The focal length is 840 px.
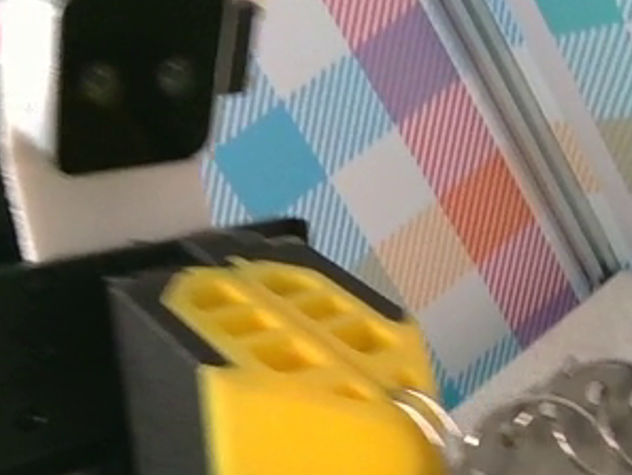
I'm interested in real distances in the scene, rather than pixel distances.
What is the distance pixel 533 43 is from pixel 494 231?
19.4cm

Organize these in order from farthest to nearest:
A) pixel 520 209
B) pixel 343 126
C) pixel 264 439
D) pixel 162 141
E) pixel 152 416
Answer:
pixel 520 209 → pixel 343 126 → pixel 162 141 → pixel 152 416 → pixel 264 439

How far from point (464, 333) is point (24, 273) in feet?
2.580

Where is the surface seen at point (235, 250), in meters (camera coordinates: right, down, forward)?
(-0.019, 0.003, 0.194)

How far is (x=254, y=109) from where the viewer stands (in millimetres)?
803

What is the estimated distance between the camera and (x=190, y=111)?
0.622 feet

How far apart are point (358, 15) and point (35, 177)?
69.5 centimetres

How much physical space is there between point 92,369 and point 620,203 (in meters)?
0.789

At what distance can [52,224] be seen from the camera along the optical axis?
0.183 metres

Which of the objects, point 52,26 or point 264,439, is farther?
point 52,26

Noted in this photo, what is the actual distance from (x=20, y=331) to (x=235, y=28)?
0.083 metres

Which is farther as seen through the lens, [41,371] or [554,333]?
[554,333]

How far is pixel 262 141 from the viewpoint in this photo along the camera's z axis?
31.88 inches

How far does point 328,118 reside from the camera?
83.5 cm

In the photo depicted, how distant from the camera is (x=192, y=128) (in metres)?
0.192

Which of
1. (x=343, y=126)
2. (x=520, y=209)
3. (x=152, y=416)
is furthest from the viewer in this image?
(x=520, y=209)

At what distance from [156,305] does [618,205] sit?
80.5cm

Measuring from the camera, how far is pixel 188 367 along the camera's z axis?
0.146 m

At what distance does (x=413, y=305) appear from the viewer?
892 mm

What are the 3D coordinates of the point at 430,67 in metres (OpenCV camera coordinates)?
(0.111, -0.168, 0.875)

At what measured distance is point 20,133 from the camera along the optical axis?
179 mm

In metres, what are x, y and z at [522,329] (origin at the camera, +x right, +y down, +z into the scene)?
(0.222, 0.102, 0.951)

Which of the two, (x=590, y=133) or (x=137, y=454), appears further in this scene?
(x=590, y=133)
